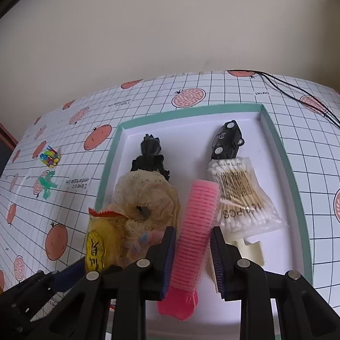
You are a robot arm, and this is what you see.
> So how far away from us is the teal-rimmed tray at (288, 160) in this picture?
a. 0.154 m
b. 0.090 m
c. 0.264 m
a
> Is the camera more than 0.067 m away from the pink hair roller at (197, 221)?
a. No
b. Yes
b
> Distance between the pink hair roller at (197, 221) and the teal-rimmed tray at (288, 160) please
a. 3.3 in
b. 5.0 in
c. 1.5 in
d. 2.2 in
b
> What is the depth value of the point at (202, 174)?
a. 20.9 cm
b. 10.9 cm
a
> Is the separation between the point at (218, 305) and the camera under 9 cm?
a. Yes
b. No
b
